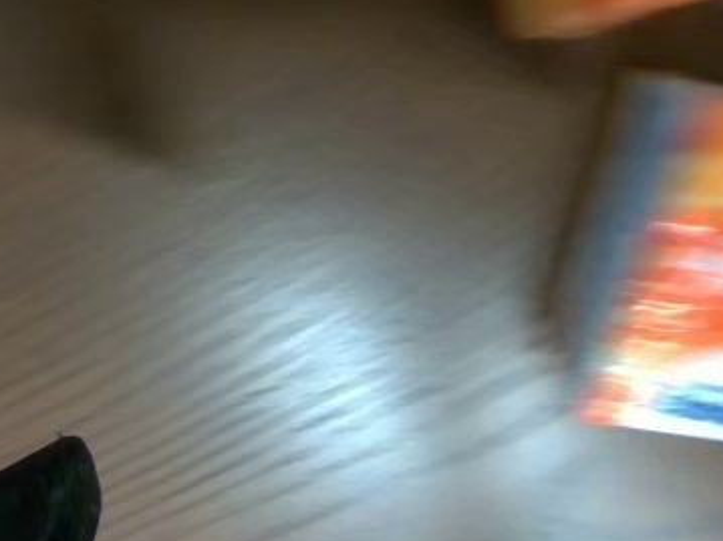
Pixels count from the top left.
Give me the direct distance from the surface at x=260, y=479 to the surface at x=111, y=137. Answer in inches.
My estimate is 3.6 inches.
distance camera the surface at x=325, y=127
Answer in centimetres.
Around 13.7 centimetres.
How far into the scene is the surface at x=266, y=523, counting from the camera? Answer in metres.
It's roughly 0.179 metres from the lens.
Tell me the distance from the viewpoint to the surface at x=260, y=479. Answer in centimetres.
Close to 17.3 centimetres.
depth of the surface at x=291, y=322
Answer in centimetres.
Somewhere near 15.5 centimetres.
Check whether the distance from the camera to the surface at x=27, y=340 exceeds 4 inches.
Yes.
